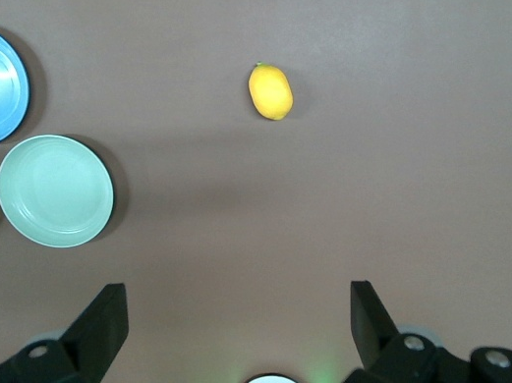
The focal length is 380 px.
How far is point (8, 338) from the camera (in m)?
0.719
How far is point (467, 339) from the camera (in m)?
0.680
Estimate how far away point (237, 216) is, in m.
0.653
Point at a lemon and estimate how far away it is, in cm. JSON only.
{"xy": [269, 88], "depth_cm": 55.5}
